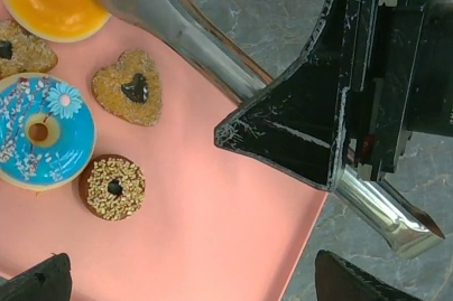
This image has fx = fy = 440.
> In image pixels, stepping by dx = x of the sesame donut at <112, 182> minus x of the blue iced donut at <35, 121> moves you which way, right or left?
Right.
> Does the blue iced donut at <35, 121> appear somewhere other than right of the photo's centre?
Yes.
> If a cloth is pulled across the picture starting from the right edge, which gets covered first: the orange donut at <59, 17> or the brown cookie at <127, 85>?
The brown cookie.
> If the photo were rotated 180 degrees, which side of the brown cookie at <127, 85> would the orange donut at <59, 17> be on, right or left?
Right.
> Which sideways error, left or right from the camera's view, does the sesame donut at <112, 182> have when the gripper is the reference?
Left.
